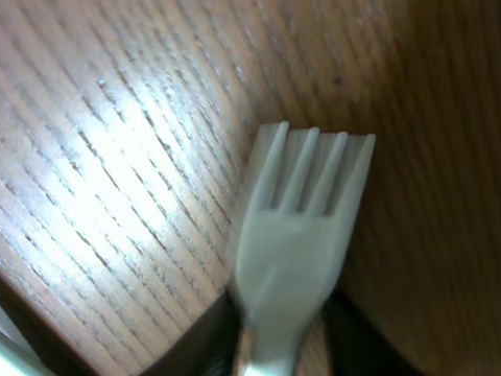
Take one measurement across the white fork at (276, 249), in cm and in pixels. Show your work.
Actual span ≈ 2.5 cm
Endpoints: (238, 244), (343, 260)
Span in pixels = sqrt((343 - 238)^2 + (260 - 244)^2) = 106 px
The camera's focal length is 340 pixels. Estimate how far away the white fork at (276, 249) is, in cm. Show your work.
Depth = focal length * actual span / span in pixels = 340 * 2.5 / 106 = 8.0 cm
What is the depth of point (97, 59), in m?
0.07
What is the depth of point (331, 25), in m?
0.07
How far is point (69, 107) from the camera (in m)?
0.07
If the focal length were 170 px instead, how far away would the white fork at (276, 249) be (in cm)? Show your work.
Depth = focal length * actual span / span in pixels = 170 * 2.5 / 106 = 4.0 cm
